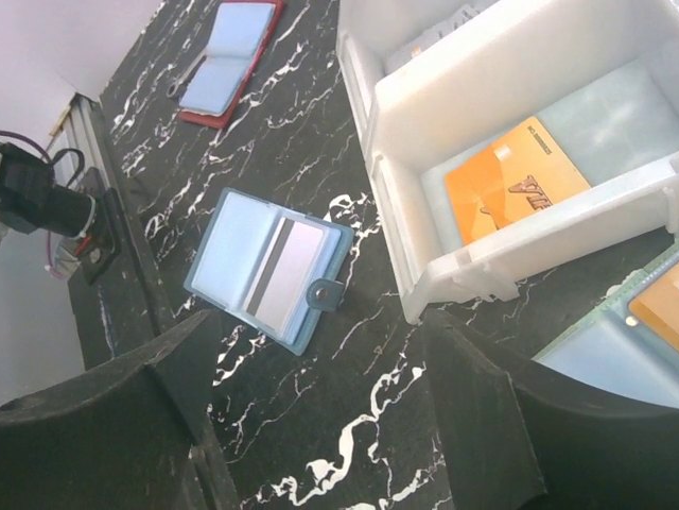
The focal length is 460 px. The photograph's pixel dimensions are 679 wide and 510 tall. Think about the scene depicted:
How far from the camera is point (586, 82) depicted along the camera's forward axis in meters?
0.279

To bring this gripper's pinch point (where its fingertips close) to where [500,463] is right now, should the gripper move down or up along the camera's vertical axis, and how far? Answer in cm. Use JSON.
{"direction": "down", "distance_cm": 1.8}

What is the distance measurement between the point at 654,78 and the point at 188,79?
50.4 cm

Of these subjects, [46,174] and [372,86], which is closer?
[372,86]

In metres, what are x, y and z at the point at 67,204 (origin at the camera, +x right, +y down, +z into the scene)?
(-0.348, -0.064, 0.575)

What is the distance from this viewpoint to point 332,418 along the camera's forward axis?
319 millimetres

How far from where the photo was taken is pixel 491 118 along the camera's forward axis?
0.961 feet

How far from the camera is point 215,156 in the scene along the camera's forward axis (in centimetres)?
49.9

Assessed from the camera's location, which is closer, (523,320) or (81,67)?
(523,320)

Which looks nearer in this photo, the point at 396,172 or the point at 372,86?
the point at 396,172

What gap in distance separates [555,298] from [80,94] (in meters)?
0.856

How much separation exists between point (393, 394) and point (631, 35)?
0.247 metres

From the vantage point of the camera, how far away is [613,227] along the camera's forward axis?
0.221 m

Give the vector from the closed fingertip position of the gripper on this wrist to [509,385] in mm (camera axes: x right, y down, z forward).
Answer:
(37, 3, -66)

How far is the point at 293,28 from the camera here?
1.589 ft

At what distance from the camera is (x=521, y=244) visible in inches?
7.98

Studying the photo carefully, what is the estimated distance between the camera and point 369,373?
0.313 metres

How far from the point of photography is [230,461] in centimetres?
36.2

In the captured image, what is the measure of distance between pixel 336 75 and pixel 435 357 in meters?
0.349

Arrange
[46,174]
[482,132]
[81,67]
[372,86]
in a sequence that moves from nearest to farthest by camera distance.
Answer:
[482,132], [372,86], [46,174], [81,67]

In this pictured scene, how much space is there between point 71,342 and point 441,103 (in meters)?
0.535

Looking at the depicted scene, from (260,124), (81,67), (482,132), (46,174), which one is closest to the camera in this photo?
(482,132)

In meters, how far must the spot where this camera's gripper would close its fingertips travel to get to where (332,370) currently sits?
0.193

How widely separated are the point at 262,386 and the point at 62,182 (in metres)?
0.581

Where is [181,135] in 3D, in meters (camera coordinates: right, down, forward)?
(-0.192, -0.145, 0.556)

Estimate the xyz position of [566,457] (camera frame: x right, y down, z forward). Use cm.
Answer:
(3.0, 2.7, 6.2)

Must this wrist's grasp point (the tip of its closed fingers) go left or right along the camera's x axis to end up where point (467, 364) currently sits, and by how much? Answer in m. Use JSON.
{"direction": "right", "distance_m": 0.035}
